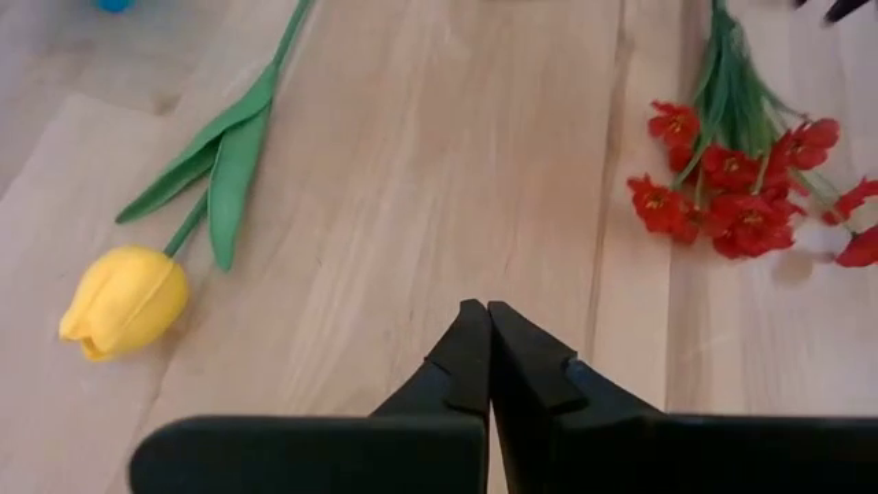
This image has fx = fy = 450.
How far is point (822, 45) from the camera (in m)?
0.343
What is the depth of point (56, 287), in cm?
19.2
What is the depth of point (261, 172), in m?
0.226
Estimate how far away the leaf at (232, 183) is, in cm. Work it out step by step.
Real span ~ 1.7 cm
Endpoints: (212, 178), (248, 187)
Span in the image = sqrt((248 - 212)**2 + (187 - 178)**2) = 37 px
Distance from the camera = focal length * real span / span in the image = 450 * 1.7 / 37 = 20.7 cm
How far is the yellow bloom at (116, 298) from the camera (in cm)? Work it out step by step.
Real span ~ 3.5 cm
Endpoints: (86, 274), (161, 333)
Span in the image = sqrt((161 - 86)**2 + (333 - 274)**2) = 95 px
Distance from the camera = focal length * real span / span in the image = 450 * 3.5 / 95 = 16.6 cm
